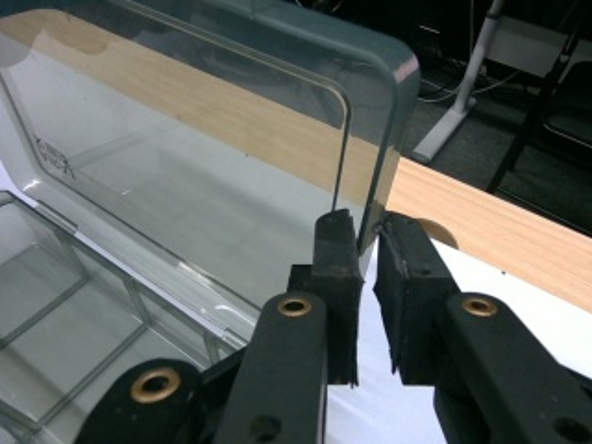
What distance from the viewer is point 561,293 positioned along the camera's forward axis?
0.263 meters

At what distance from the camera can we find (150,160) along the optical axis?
0.615ft

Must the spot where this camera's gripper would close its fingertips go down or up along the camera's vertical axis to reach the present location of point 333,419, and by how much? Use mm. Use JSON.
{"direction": "down", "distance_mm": 86}

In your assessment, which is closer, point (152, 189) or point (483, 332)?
point (483, 332)

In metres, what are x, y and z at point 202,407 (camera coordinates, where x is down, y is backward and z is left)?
(0.028, -0.062, 0.014)

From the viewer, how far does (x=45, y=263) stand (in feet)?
0.789

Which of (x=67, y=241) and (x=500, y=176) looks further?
(x=500, y=176)

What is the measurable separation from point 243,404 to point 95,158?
192 millimetres

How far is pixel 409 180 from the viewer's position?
1.106ft

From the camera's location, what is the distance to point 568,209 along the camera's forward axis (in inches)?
48.26

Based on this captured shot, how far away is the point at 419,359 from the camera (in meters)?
0.079

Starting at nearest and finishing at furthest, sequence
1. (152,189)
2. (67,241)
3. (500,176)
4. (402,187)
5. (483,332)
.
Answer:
(483,332), (152,189), (67,241), (402,187), (500,176)

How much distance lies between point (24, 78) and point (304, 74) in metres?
0.175

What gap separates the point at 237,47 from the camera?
0.108 meters

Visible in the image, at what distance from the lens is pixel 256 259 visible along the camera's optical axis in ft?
0.579

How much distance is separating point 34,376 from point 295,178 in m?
0.164

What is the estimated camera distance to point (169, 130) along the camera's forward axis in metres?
0.170

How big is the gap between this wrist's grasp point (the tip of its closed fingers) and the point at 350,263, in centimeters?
3.3

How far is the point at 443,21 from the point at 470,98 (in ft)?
1.147

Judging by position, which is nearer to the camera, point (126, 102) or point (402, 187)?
point (126, 102)

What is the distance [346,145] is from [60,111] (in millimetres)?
170

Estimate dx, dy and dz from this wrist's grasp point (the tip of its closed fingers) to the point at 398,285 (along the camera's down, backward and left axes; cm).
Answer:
(0.6, 3.2, -0.2)

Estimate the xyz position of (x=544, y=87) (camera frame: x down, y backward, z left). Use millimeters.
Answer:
(-303, -854, -560)

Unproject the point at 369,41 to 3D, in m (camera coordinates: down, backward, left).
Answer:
(-0.040, -0.088, -0.016)

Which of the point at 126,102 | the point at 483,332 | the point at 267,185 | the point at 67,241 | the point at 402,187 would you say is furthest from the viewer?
the point at 402,187

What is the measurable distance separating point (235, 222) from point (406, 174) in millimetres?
210

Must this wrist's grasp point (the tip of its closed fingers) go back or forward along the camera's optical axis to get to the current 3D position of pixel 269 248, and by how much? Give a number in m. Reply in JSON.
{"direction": "forward", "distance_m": 0.057}
